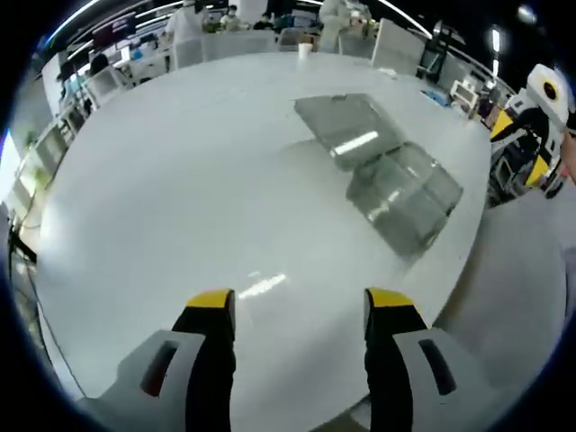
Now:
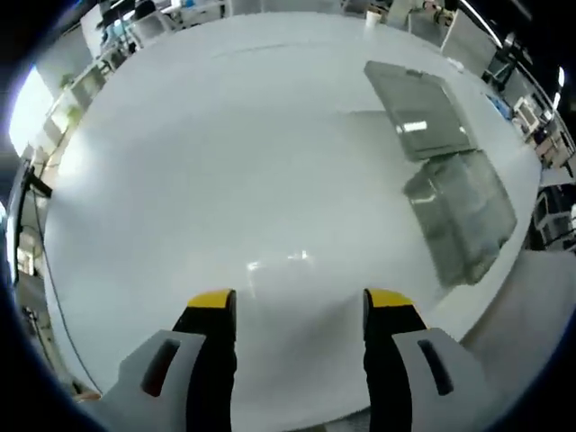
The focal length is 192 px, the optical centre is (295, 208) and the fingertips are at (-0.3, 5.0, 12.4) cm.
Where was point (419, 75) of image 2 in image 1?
[344, 97]
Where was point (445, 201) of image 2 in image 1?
[384, 194]
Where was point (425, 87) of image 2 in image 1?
[351, 106]
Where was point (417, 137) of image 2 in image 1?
[346, 152]
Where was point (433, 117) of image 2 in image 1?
[361, 131]
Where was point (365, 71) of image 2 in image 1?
[295, 108]
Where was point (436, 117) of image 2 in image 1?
[364, 130]
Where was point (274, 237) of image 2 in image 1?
[250, 265]
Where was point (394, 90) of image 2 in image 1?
[321, 118]
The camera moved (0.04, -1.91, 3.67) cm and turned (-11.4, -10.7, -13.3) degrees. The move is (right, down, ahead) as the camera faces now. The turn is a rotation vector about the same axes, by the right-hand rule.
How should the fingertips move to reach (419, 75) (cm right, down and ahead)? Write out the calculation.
In image 1: (344, 97)
Lens distortion: too large to triangulate
Depth ≈ 15.4 cm
Right of the camera ≈ 15.4 cm
Down from the camera ≈ -16.4 cm
From the fingertips = (right, down, depth) - fingertips = (15.4, -16.4, 15.4) - (-0.3, 5.0, 12.4) = (15.7, -21.4, 3.0) cm
Between the fingers? no
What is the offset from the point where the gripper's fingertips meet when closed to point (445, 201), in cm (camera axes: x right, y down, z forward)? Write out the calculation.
In image 1: (384, 194)
Lens distortion: too large to triangulate
Depth ≈ 14.2 cm
Right of the camera ≈ 14.5 cm
Down from the camera ≈ -0.7 cm
From the fingertips = (right, down, depth) - fingertips = (14.5, -0.7, 14.2) - (-0.3, 5.0, 12.4) = (14.8, -5.7, 1.8) cm
Between the fingers? no
